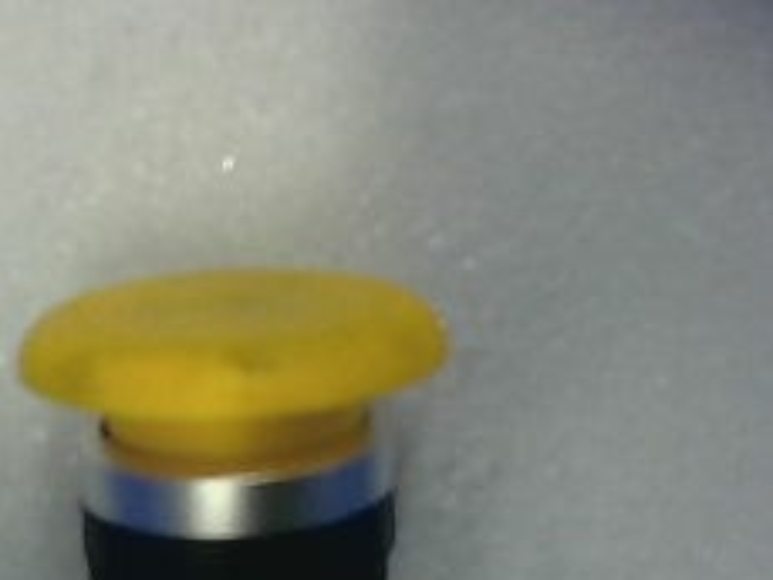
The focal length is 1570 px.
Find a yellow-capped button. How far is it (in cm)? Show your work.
Location: (224, 365)
Endpoints: (21, 370), (430, 370)
Size in pixels = 430 - 21 = 409 px
Real size ≈ 3.5 cm
Depth = focal length × real size / size in pixels = 1570 × 3.5 / 409 = 13.4 cm
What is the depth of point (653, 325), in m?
0.170
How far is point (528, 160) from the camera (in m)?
0.165
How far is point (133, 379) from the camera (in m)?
0.127
